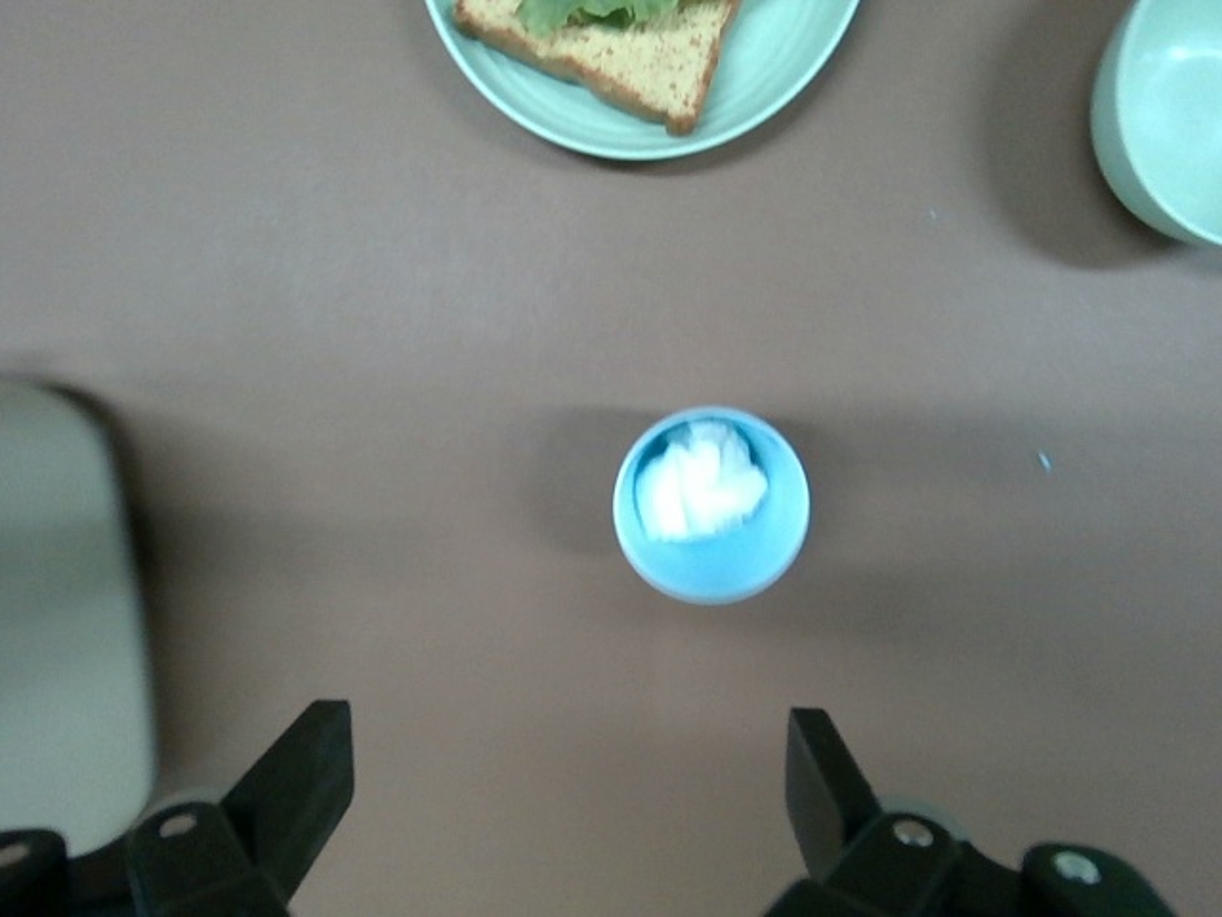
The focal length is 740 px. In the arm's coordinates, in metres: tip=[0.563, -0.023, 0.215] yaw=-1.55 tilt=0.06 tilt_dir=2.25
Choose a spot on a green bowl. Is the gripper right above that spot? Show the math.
Green bowl: pixel (1156, 106)
Going straight down, the gripper lands at: (617, 535)
Offset right in the picture ≈ 0.243 m
Offset up in the picture ≈ 0.193 m
Picture right, in the arm's axes = (cos(yaw), sin(yaw)) = (cos(-1.55), sin(-1.55)) = (0.021, -1.000)
Picture up, in the arm's axes = (-sin(yaw), cos(yaw)) = (1.000, 0.021)
Move = offset right · picture right + offset up · picture up = 0.243 · (0.021, -1.000) + 0.193 · (1.000, 0.021) = (0.198, -0.239) m
New position = tip + move = (0.563, -0.023) + (0.198, -0.239) = (0.761, -0.262) m
Distance to move = √(0.198² + (-0.239)²) = 0.310 m
Lined up (within 0.02 m)? 0.310 ≥ 0.02, so no
